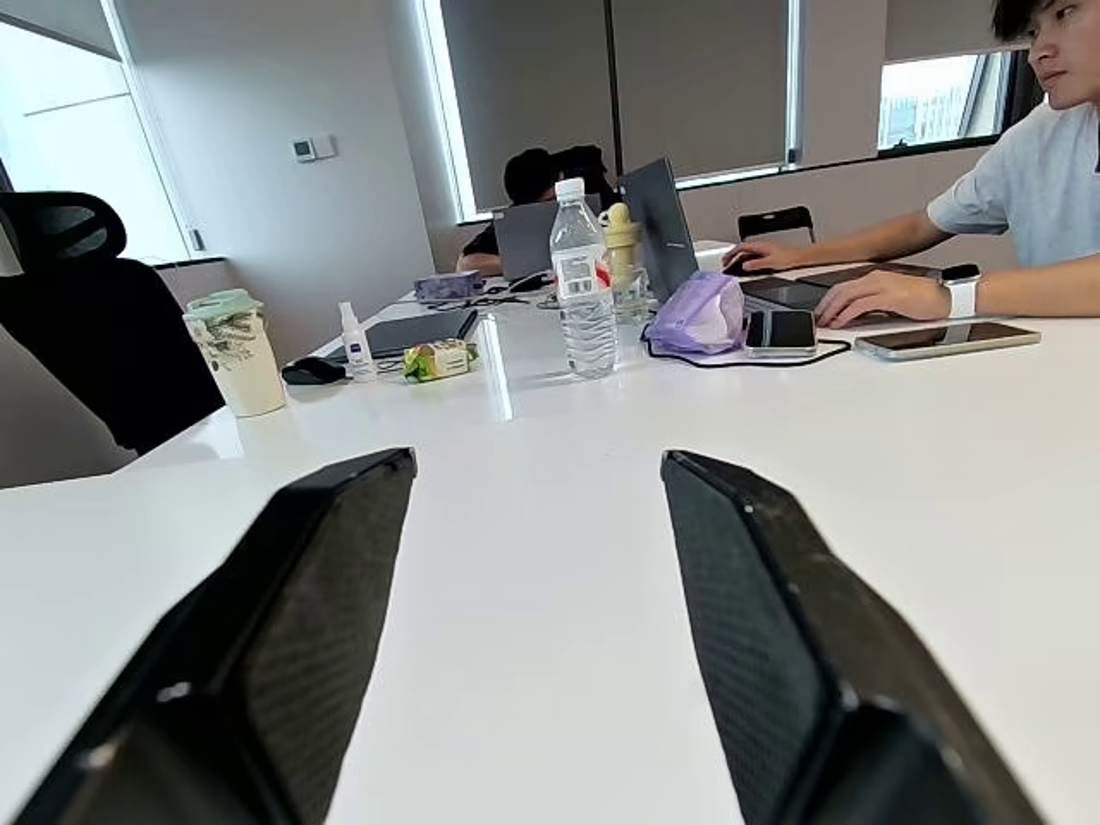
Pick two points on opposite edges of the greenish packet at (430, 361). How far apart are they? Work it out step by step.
Physical size ≈ 9.6 cm
Edge pixels: (405, 366), (472, 354)
Apparent size = √((472 - 405)² + (366 - 354)²) = 68 px
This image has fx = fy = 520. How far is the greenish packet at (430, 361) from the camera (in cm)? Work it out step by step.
Distance from the camera = focal length · physical size / apparent size = 520 · 9.6 / 68 = 73.4 cm
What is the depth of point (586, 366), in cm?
63.3
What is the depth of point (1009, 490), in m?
0.32
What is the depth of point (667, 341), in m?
0.69
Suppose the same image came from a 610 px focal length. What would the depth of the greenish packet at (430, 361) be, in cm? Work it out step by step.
Distance from the camera = focal length · physical size / apparent size = 610 · 9.6 / 68 = 86.1 cm
